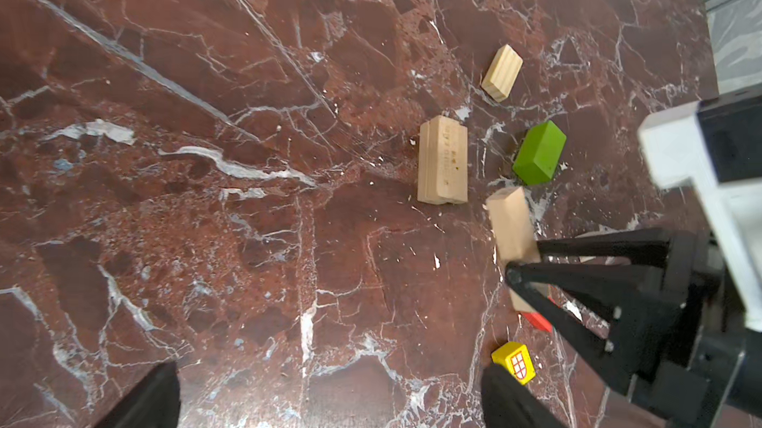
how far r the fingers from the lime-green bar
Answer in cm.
38.5 centimeters

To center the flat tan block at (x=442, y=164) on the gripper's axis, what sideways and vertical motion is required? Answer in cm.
right: 10.7 centimeters, down: 5.2 centimeters

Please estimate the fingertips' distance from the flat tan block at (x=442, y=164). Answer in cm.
27.6 centimeters

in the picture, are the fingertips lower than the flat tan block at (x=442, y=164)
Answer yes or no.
yes

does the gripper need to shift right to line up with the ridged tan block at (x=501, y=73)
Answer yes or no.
yes

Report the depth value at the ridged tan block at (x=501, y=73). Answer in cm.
41.5 centimeters

